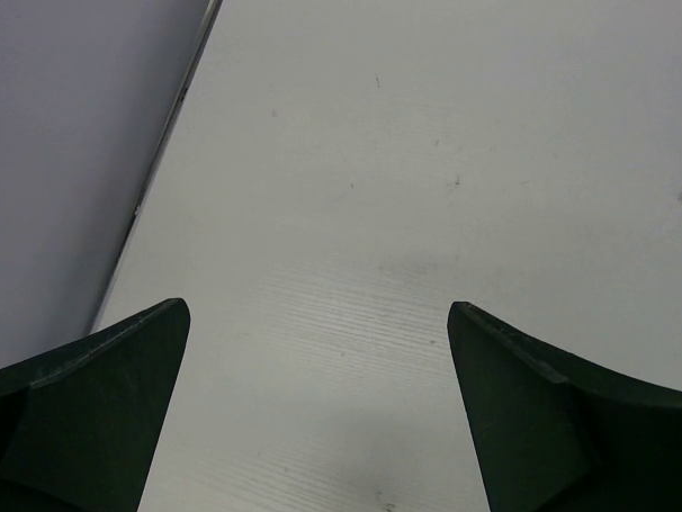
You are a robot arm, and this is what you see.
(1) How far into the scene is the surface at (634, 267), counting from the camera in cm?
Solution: 36
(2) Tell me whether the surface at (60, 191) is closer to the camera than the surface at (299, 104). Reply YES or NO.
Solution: YES
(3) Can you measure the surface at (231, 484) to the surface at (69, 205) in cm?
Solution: 27
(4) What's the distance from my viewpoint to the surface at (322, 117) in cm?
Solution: 43
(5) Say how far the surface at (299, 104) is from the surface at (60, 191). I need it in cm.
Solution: 23
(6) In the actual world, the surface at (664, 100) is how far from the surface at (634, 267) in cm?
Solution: 16
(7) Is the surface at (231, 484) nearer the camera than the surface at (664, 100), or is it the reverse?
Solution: surface at (231, 484)
